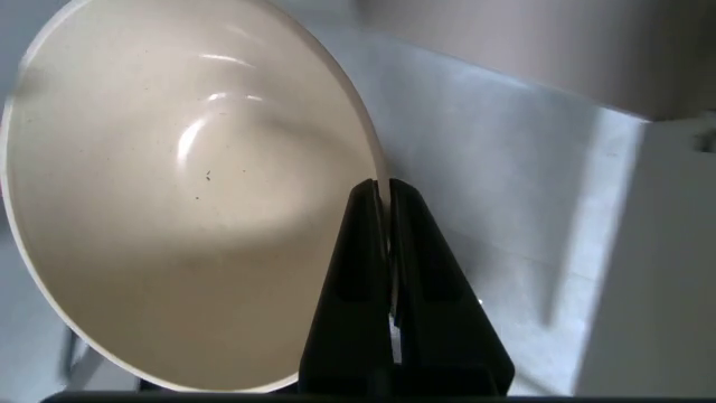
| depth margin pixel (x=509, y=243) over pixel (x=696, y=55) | 7.5 inches |
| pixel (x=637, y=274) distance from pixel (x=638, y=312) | 1.7 inches |
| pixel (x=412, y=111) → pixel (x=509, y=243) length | 10.6 inches |
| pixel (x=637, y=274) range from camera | 16.7 inches |
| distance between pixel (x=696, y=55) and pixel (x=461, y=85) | 10.4 inches |
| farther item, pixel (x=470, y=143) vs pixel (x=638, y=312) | Pixel (x=470, y=143) |
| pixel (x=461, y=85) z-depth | 21.3 inches |
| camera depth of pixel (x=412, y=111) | 22.8 inches |
